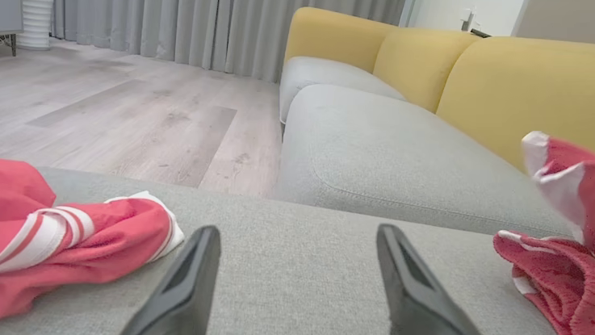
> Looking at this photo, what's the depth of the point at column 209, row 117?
approx. 2.18m
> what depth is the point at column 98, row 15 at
approx. 3.57m
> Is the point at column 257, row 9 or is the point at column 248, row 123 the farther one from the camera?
the point at column 257, row 9
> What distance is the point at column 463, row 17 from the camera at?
approx. 2.36m
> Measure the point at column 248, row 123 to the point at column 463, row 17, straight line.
approx. 1.40m
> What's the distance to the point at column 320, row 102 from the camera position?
approx. 1.23m
